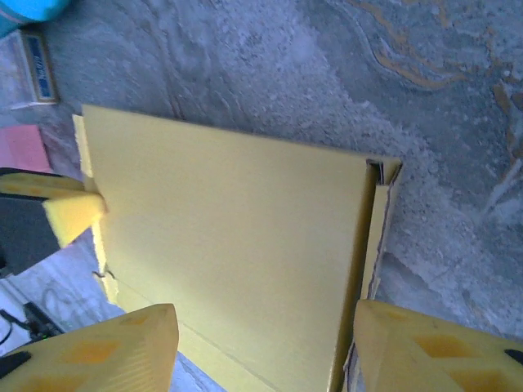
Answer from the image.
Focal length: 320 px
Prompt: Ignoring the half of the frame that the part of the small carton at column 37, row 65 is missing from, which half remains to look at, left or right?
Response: left

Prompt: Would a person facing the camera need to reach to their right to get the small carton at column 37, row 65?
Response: yes

